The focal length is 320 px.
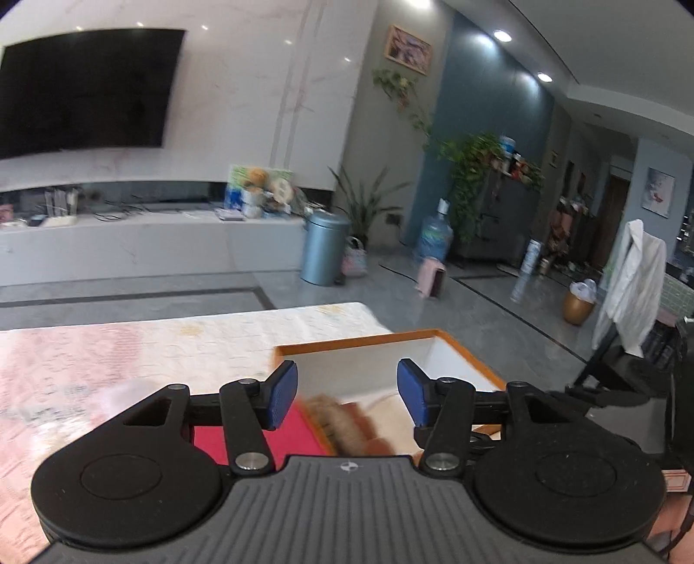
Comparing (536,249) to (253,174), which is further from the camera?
(536,249)

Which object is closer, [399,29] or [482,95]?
[399,29]

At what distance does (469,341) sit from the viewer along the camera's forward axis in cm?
157.6

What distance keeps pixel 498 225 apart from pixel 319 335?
8.287 ft

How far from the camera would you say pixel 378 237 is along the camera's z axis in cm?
246.2

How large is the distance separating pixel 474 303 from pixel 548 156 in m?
2.554

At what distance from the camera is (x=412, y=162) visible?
2.277 meters

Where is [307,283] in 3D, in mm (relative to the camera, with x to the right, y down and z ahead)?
(-224, -33, 1824)

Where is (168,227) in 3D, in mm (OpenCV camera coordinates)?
(-906, -314, 1445)

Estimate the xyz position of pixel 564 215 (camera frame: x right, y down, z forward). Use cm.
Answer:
(302.7, -103.0, 368.6)

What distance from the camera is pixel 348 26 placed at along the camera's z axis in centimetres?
154.6

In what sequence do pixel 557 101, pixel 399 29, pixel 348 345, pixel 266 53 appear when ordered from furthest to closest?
pixel 557 101 > pixel 399 29 > pixel 266 53 > pixel 348 345

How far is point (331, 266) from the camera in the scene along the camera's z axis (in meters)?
1.807

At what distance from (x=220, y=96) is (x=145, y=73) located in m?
0.467

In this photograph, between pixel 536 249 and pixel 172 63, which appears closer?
pixel 172 63

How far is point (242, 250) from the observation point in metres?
1.714

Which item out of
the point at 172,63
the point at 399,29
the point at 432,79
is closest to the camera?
the point at 172,63

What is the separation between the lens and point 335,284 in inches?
74.03

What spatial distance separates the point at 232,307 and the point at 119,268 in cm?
68.7

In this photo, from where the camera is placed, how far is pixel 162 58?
3.635 feet

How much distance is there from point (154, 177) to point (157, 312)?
2.576ft

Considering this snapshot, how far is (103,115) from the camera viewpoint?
1091 mm

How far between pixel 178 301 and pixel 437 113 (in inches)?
86.74
